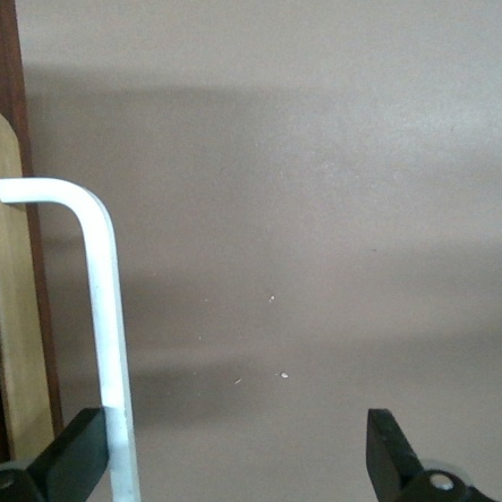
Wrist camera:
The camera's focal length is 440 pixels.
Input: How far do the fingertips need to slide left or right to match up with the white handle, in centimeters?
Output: 7.0 centimetres to the left.
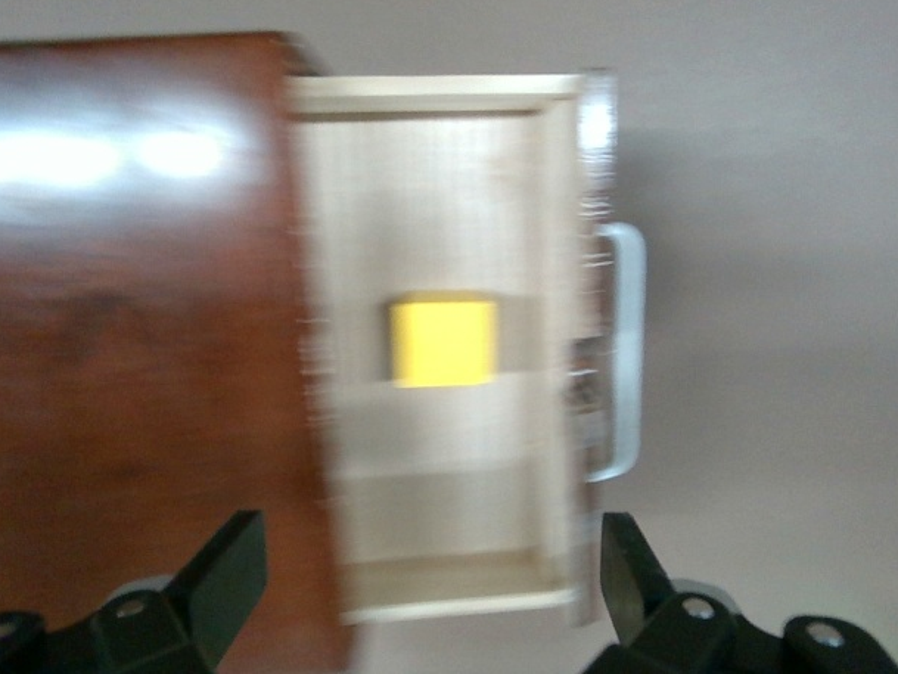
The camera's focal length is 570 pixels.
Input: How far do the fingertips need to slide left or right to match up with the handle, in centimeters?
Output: 15.0 centimetres to the right.
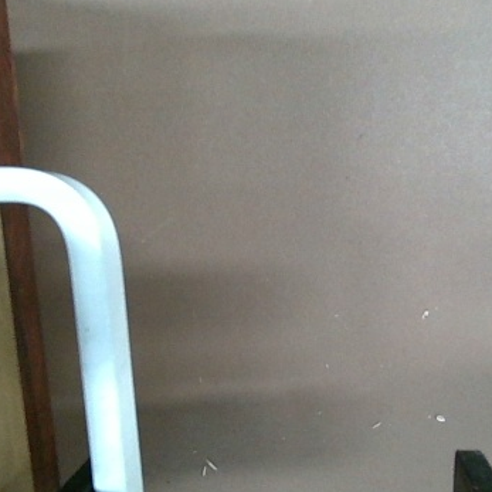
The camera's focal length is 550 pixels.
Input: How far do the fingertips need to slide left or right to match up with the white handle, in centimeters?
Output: 4.4 centimetres to the left.
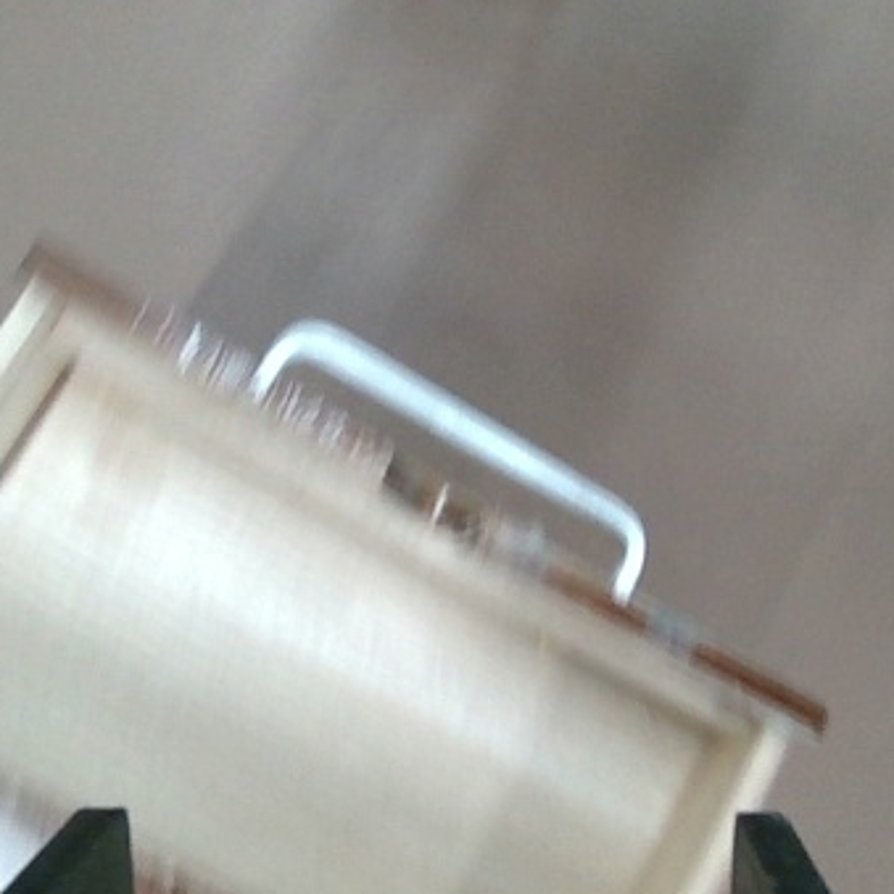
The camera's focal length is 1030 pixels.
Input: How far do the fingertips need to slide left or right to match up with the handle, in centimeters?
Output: 8.5 centimetres to the left.
